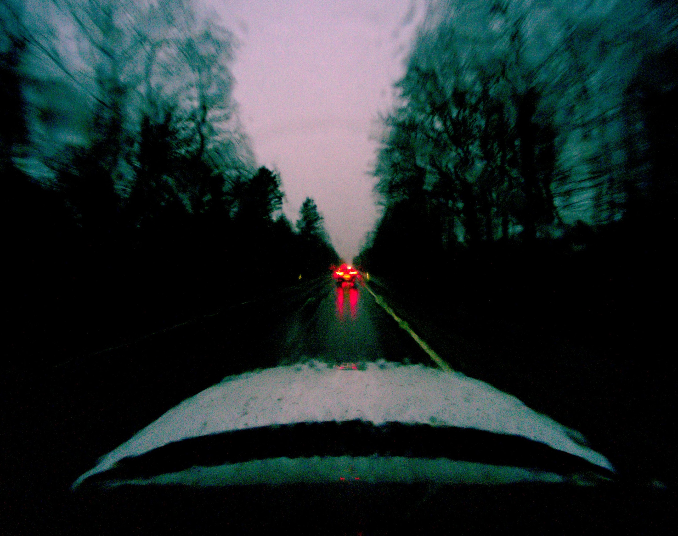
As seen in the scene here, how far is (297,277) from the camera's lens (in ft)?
107

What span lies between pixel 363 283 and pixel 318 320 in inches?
568

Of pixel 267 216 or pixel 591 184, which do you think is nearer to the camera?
pixel 591 184

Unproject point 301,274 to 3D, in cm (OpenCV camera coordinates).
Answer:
(-539, 108, 3262)

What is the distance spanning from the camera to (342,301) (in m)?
21.7

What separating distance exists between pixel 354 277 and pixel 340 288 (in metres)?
1.50

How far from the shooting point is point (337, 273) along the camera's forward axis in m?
21.7

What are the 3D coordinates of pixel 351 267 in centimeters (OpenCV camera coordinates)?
(64, 7, 2165)

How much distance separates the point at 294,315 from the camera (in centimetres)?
829

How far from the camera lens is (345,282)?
71.5 feet

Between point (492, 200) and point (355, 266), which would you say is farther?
point (355, 266)

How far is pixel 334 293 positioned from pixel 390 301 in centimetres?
1061

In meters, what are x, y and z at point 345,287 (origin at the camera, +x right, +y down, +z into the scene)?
(0.19, 1.77, 21.83)

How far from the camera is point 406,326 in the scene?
6.62m

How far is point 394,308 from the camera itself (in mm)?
9631

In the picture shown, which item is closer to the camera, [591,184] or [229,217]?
[591,184]

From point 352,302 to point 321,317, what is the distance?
13706 millimetres

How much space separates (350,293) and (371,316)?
13.9 m

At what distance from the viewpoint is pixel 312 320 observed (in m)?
7.38

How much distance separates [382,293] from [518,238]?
9648mm

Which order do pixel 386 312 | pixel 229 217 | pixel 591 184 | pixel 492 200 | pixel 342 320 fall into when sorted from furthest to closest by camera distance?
pixel 229 217
pixel 492 200
pixel 591 184
pixel 386 312
pixel 342 320

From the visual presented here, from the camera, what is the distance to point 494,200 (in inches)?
648

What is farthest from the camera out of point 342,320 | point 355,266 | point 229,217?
point 229,217
